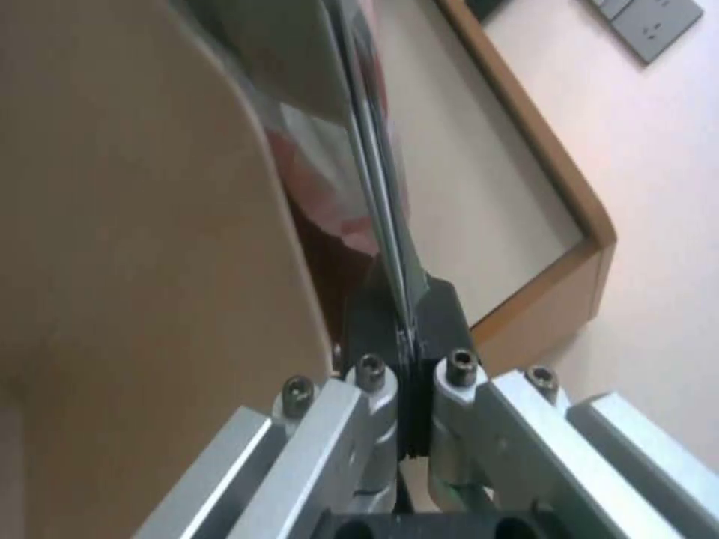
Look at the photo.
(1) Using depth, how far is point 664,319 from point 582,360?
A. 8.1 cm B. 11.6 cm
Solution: B
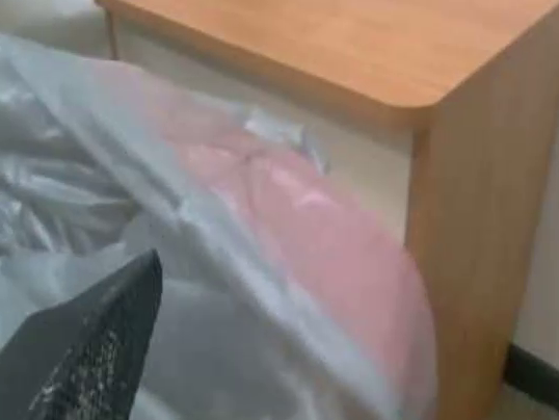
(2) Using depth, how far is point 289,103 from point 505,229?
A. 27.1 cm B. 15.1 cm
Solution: A
